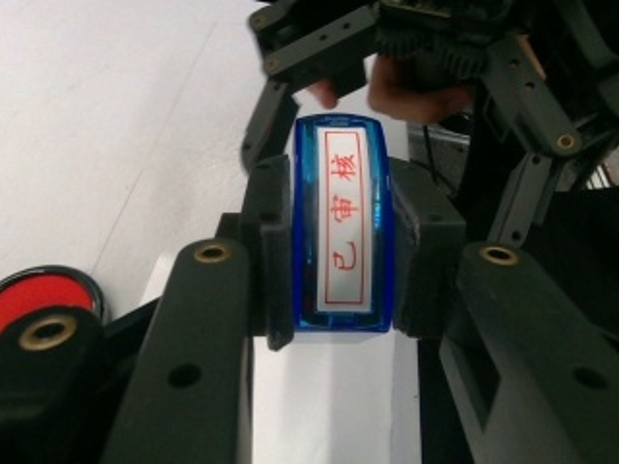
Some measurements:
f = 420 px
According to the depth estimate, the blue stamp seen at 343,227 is 0.098 meters from the camera.
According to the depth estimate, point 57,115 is 0.321 meters from the camera.
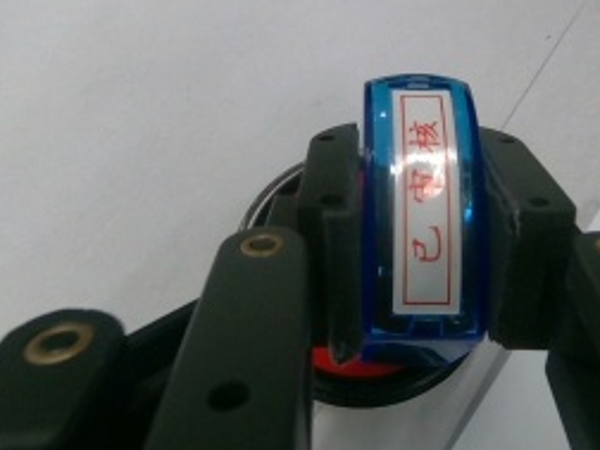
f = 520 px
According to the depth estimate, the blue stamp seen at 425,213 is 0.094 meters from the camera.
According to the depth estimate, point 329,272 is 0.088 meters from the camera.
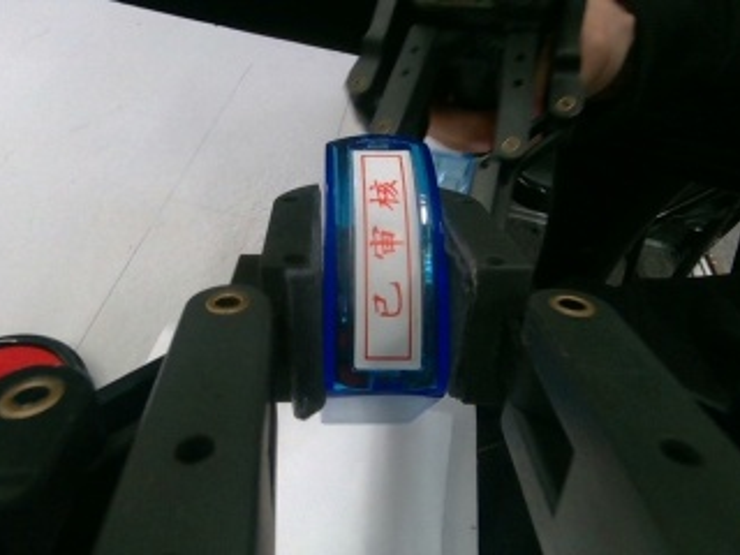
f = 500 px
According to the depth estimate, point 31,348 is 0.216 meters from the camera.
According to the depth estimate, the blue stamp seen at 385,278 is 0.097 meters from the camera.
